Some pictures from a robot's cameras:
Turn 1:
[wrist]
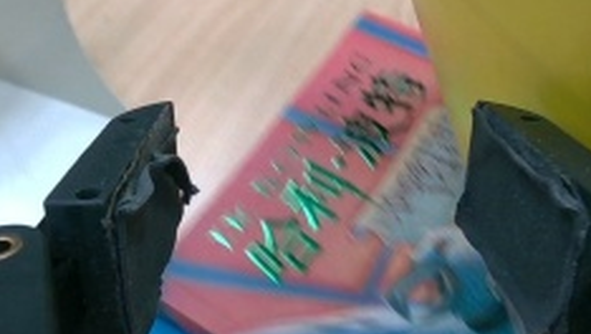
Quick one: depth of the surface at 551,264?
Approx. 78 mm.
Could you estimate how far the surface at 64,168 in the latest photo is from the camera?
Approx. 292 mm.
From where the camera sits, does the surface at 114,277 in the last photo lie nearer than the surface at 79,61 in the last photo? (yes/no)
Yes.
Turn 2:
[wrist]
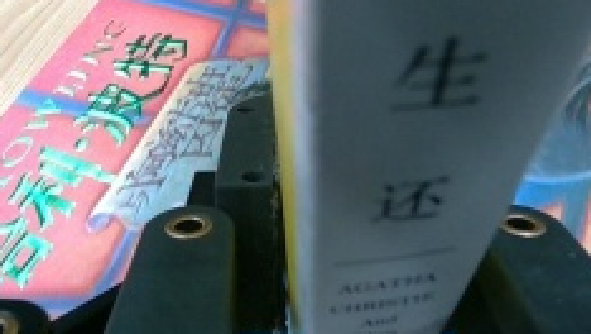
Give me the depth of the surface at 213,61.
Approx. 196 mm.
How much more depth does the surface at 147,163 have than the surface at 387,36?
Approx. 133 mm.
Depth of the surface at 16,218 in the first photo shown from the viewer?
Approx. 273 mm.
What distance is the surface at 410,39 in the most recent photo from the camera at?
Approx. 37 mm.
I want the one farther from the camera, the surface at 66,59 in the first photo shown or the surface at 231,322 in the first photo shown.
The surface at 66,59 in the first photo shown.
